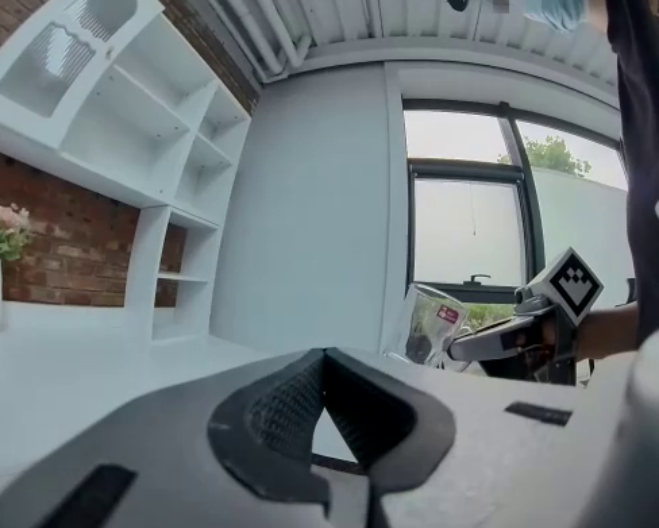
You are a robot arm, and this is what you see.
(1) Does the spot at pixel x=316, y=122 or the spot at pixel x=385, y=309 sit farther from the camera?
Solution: the spot at pixel x=316, y=122
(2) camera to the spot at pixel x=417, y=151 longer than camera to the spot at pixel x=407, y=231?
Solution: yes
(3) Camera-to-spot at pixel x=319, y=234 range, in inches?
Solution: 43.7 inches
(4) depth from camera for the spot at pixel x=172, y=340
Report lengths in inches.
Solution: 25.4 inches
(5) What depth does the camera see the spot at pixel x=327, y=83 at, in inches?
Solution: 49.9 inches
